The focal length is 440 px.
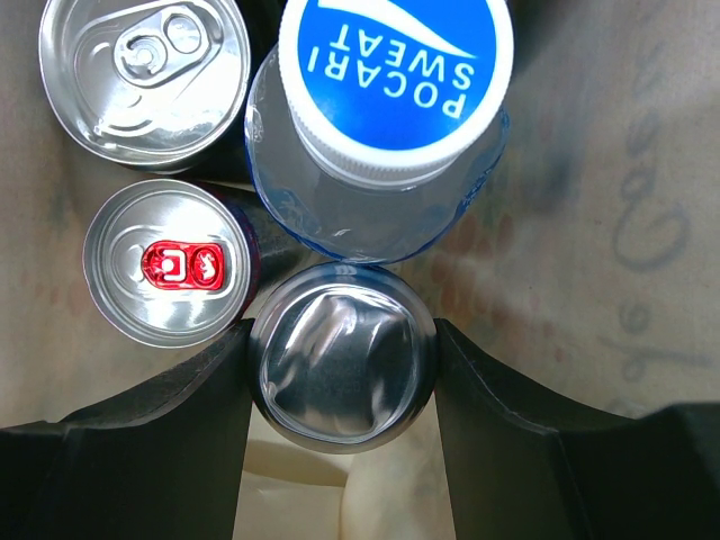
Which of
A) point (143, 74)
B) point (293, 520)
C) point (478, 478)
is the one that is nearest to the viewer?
point (478, 478)

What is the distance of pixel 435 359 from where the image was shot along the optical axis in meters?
0.124

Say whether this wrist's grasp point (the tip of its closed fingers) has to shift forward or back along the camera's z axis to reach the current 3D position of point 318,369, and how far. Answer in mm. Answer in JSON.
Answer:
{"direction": "back", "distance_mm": 30}

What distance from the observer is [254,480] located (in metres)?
0.241

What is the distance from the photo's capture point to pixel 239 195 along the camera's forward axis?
14.0 centimetres

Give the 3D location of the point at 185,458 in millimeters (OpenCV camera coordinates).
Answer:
(-33, 34, 81)

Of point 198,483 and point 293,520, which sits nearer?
point 198,483

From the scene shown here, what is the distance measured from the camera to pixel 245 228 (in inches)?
5.27

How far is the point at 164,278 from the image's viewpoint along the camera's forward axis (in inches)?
5.28

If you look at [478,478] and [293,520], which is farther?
[293,520]

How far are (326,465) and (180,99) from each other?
0.736ft

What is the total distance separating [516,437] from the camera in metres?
0.063

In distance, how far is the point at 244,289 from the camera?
0.443 feet

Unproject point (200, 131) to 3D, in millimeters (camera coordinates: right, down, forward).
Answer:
(-43, -37, 116)

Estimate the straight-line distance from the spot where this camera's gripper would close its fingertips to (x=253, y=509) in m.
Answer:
0.140

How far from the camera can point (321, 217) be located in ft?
0.331

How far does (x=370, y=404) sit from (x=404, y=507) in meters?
0.090

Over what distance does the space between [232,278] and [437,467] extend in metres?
0.111

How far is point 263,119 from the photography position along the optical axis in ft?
0.317

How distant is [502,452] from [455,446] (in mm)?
37

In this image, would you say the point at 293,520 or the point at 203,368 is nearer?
the point at 203,368

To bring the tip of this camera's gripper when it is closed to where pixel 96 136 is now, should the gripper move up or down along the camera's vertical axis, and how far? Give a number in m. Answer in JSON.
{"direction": "up", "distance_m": 0.056}

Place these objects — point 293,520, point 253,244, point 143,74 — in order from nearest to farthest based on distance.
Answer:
point 143,74 < point 253,244 < point 293,520

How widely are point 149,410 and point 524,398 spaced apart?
0.224ft

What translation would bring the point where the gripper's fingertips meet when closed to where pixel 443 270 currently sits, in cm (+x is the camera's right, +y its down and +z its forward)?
(4.3, -2.0, 5.3)

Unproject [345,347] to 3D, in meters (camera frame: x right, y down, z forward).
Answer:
(-0.005, 0.020, 0.118)

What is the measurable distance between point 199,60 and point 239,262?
0.056m
